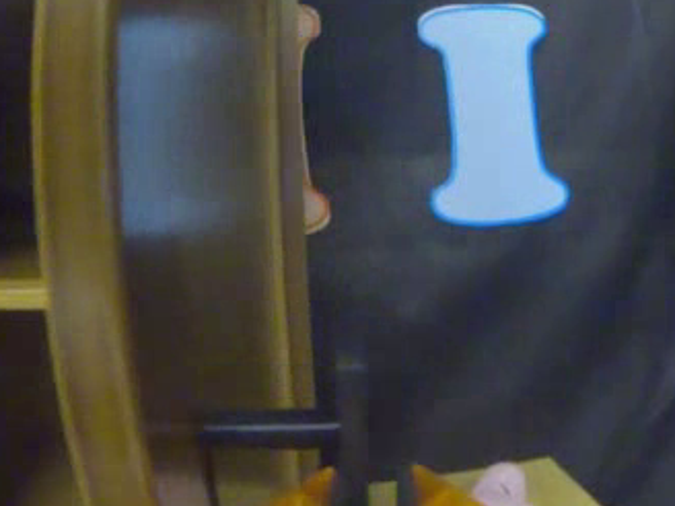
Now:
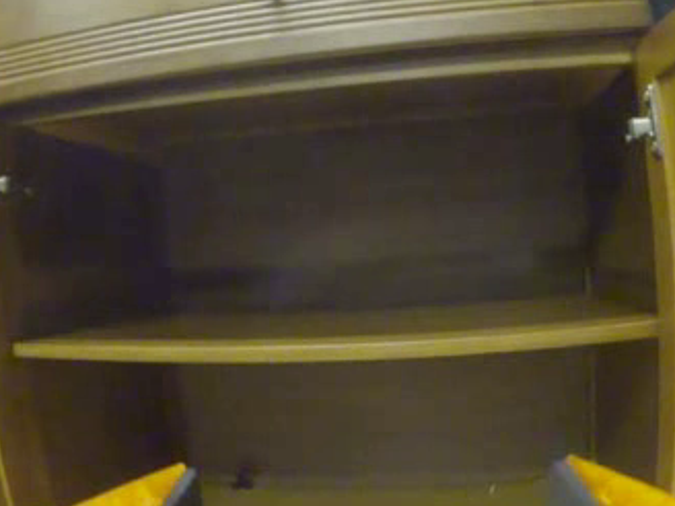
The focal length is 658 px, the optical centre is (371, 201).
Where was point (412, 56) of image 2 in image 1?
out of view
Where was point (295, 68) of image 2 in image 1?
out of view
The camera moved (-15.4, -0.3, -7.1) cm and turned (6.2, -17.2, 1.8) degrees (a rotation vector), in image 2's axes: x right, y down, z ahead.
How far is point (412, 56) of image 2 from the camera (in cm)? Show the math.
In image 1: out of view, so can't triangulate
Estimated depth ≈ 46.9 cm
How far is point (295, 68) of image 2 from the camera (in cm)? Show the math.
In image 1: out of view, so can't triangulate
Estimated depth ≈ 48.0 cm
